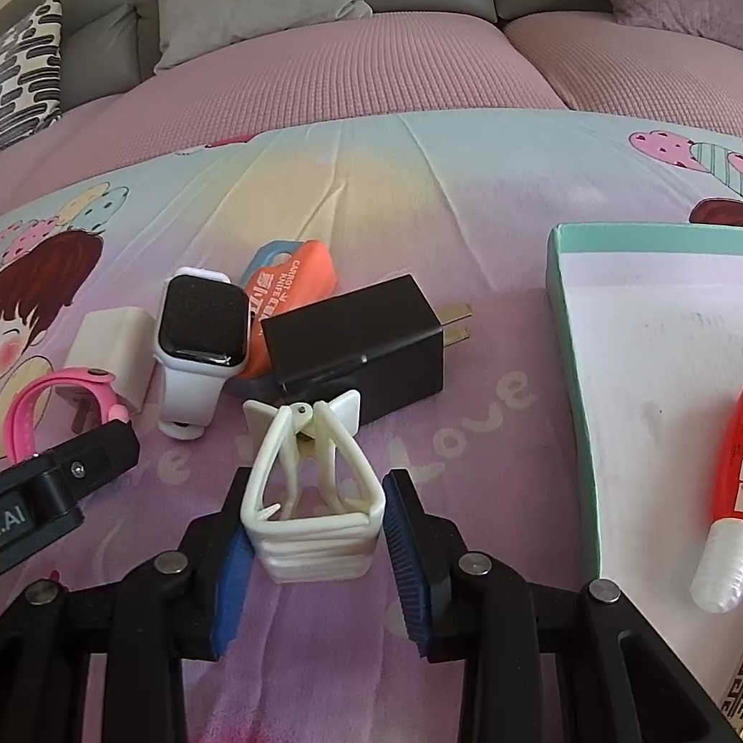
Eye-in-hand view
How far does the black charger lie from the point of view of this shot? around 125 millimetres
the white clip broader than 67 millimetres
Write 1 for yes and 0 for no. 0
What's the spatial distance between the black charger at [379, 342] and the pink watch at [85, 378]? around 110 millimetres
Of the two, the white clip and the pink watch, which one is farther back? the pink watch
